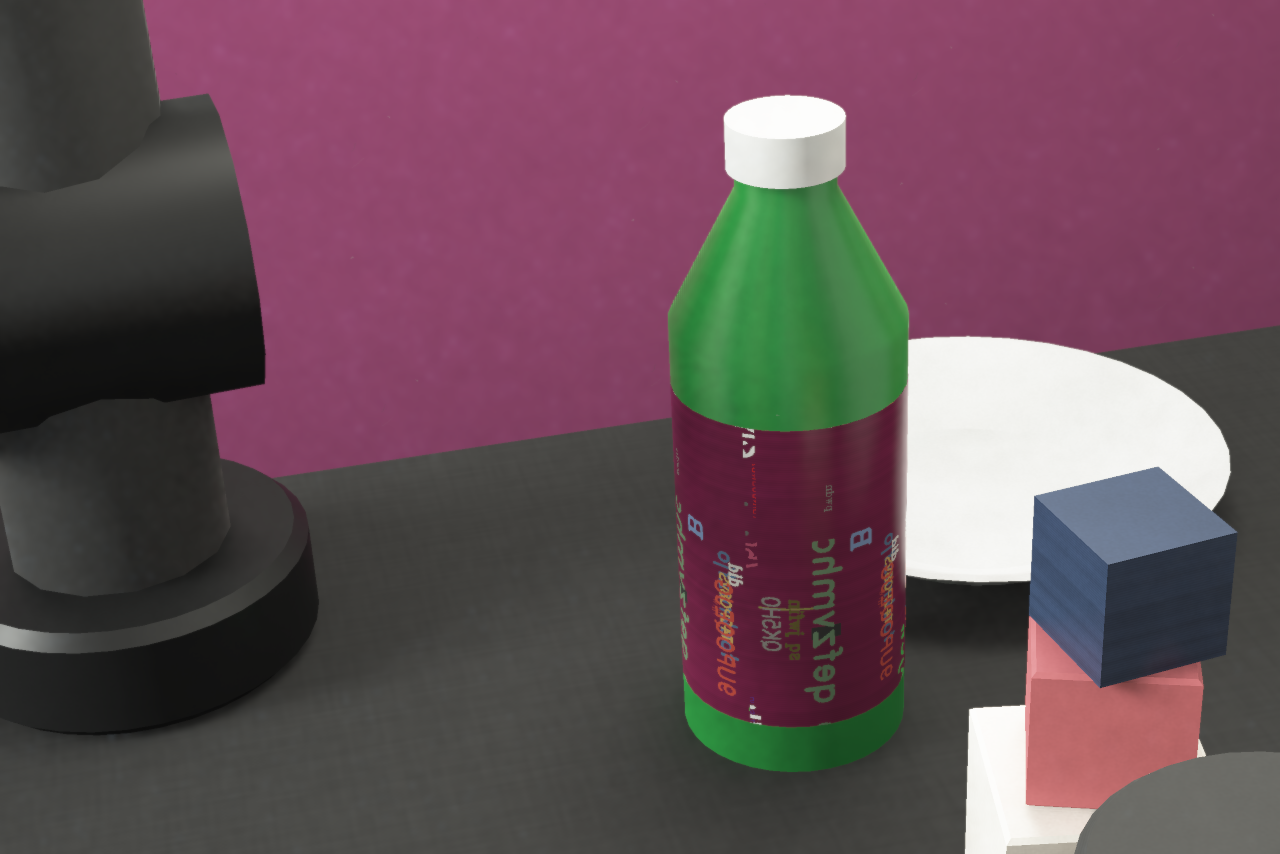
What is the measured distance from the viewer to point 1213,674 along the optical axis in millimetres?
638

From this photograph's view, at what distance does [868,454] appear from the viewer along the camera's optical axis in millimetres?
567

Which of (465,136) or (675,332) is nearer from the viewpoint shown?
(675,332)

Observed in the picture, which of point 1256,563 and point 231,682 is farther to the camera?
point 1256,563

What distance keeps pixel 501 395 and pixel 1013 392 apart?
30.7 cm

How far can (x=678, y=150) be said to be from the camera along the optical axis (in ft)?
3.196

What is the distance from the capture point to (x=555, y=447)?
2.542 ft

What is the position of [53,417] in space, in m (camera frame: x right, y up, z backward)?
(-0.161, 0.003, -0.610)

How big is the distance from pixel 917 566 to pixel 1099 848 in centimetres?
33.2

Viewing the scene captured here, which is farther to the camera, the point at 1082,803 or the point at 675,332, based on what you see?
the point at 675,332

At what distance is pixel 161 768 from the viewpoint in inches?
24.48

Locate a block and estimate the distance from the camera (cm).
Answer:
(1131, 575), 41.7 cm

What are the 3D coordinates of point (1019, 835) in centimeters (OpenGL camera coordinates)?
(7.5, -8.1, -44.0)

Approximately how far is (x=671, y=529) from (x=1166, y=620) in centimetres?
31.1

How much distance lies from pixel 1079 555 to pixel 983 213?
2.023 feet

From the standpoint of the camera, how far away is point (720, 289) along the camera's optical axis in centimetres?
55.5

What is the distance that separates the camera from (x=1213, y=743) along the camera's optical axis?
61.0 centimetres

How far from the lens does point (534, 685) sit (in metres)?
0.649
